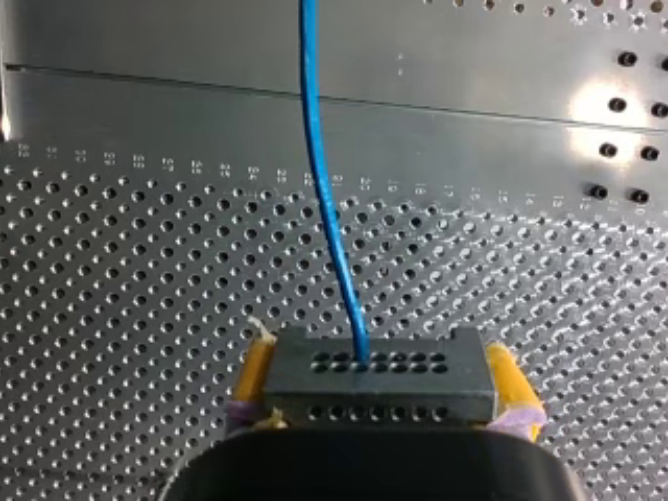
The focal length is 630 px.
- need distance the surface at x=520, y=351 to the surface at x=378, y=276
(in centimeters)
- 12.7 cm
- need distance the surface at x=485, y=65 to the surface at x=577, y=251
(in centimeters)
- 15.1 cm
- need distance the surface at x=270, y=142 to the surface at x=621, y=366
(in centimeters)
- 31.8 cm
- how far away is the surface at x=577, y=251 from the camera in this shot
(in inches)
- 17.9 in
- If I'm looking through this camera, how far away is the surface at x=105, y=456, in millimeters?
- 524 mm
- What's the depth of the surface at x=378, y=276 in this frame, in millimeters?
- 469 mm
